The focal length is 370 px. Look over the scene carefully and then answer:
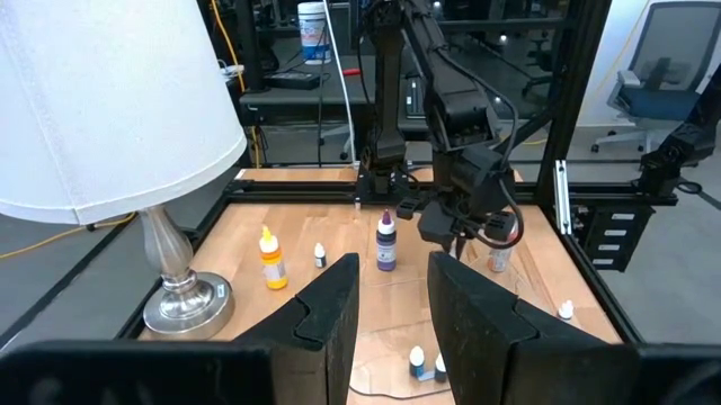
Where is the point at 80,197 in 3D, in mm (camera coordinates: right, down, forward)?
(-239, -8, 305)

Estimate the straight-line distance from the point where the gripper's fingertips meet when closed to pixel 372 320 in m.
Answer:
0.485

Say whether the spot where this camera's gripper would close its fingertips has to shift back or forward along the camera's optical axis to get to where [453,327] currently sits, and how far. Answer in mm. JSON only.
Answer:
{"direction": "back", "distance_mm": 25}

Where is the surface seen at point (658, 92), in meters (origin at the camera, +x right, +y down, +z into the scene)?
(2.601, -1.010, 3.184)

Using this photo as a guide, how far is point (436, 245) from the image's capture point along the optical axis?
0.722 meters

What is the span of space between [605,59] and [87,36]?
155.88 inches

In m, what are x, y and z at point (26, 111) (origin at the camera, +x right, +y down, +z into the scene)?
(-0.260, -0.074, 0.279)

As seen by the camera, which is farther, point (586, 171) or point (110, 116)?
point (586, 171)

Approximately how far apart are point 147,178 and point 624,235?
964mm

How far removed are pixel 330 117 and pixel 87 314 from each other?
1.651 m

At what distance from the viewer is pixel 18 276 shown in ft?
6.685

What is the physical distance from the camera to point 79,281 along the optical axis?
6.588 feet

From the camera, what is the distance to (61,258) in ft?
7.124

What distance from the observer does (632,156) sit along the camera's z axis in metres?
3.165

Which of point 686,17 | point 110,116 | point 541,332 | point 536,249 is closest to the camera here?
point 541,332

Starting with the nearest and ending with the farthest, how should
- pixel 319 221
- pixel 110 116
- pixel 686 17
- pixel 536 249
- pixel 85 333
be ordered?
pixel 110 116 → pixel 536 249 → pixel 319 221 → pixel 85 333 → pixel 686 17

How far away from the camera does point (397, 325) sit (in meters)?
0.559

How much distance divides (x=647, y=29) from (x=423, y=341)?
3.792m

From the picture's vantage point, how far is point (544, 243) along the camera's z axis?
72.2 centimetres

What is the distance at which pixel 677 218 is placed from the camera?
2429 mm

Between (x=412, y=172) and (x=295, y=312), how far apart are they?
906 millimetres

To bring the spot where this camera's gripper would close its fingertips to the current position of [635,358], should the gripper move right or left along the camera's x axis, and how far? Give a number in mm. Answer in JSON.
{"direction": "right", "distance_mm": 17}

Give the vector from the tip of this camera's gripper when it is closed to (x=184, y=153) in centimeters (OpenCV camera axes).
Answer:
(-18.5, -7.1, 24.4)

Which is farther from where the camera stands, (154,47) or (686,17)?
(686,17)

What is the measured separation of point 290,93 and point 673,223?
2621 millimetres

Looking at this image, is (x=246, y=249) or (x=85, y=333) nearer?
(x=246, y=249)

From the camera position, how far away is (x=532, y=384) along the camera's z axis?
54 mm
